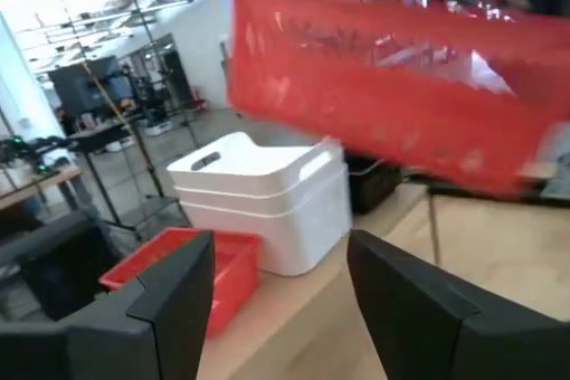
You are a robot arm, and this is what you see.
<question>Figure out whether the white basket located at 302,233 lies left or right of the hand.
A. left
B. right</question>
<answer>B. right</answer>
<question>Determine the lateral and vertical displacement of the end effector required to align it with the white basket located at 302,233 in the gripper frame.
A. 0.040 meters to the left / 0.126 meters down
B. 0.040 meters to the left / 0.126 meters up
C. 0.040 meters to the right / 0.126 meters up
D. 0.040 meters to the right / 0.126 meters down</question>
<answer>D. 0.040 meters to the right / 0.126 meters down</answer>
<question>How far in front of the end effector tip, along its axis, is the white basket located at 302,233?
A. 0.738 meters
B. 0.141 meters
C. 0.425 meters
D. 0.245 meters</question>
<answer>D. 0.245 meters</answer>
